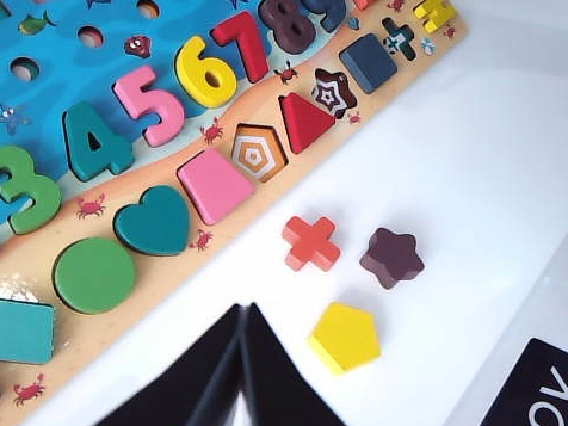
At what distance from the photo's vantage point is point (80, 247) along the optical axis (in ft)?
0.77

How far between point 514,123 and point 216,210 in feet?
0.81

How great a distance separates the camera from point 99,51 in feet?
0.89

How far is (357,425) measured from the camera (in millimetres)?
251

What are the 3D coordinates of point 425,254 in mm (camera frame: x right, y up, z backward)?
(81, -24, -313)

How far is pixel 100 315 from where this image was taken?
0.776ft

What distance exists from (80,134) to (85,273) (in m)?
0.07

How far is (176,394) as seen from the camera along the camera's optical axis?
7.7 cm

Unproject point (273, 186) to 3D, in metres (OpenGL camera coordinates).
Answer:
(-0.006, 0.015, -0.300)

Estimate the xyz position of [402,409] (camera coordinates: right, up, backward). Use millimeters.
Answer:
(57, -95, -261)

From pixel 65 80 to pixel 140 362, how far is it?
0.447ft

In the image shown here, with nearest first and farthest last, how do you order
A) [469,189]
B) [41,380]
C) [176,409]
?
[176,409] → [41,380] → [469,189]

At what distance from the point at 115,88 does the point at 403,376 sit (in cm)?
20.2

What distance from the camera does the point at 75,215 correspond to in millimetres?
243

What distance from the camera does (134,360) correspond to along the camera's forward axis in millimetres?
237

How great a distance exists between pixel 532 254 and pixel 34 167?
284 millimetres

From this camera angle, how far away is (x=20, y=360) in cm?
21.3

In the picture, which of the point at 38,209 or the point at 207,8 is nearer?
the point at 38,209

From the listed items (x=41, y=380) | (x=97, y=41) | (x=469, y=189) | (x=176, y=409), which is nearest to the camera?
(x=176, y=409)

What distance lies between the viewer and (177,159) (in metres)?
0.28

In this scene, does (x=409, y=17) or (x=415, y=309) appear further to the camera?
(x=409, y=17)

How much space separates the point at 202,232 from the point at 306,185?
7.4cm
